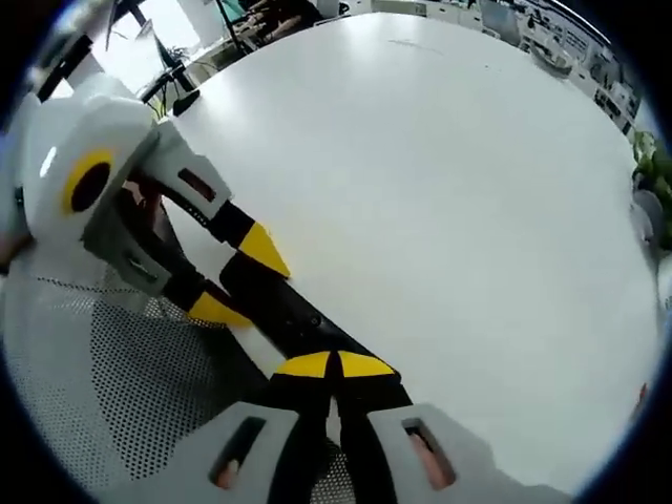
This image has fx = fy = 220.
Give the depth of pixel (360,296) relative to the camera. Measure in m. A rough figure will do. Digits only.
0.15

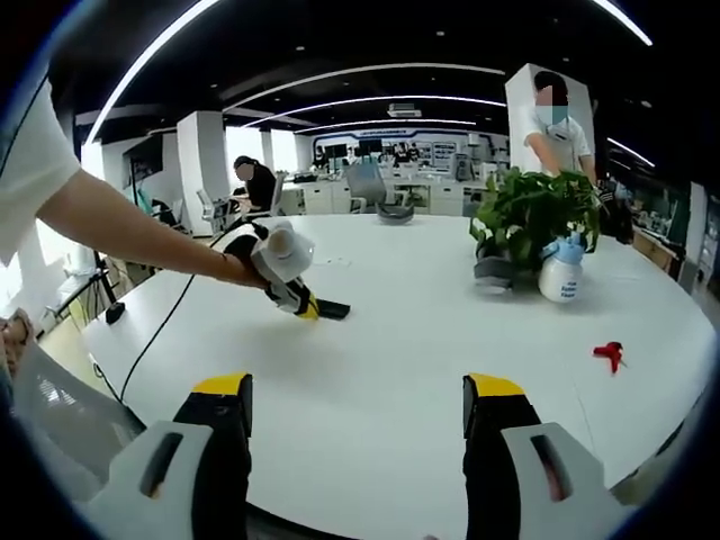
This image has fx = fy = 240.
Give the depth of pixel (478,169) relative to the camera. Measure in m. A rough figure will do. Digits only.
2.87

